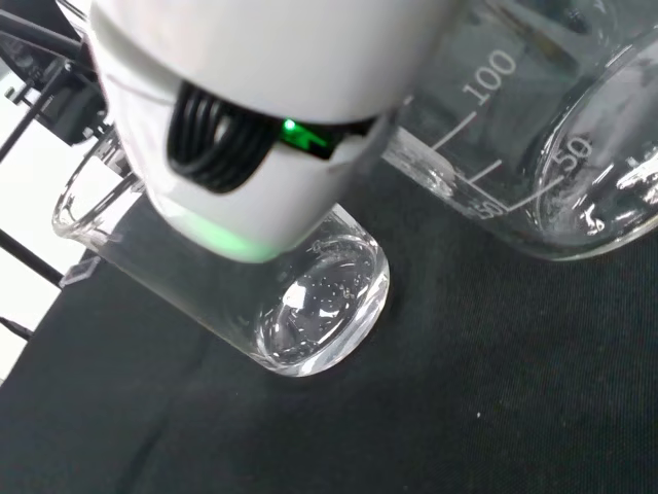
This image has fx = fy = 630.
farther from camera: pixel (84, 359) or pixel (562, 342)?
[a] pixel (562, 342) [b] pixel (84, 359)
[b]
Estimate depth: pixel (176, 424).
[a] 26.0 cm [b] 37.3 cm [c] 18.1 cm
[a]
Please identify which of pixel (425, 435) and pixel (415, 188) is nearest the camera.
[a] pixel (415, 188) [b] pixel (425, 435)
[b]
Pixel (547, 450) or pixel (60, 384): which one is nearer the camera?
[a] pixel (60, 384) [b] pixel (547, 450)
[b]
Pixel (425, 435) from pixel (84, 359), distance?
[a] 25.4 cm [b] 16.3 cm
[a]
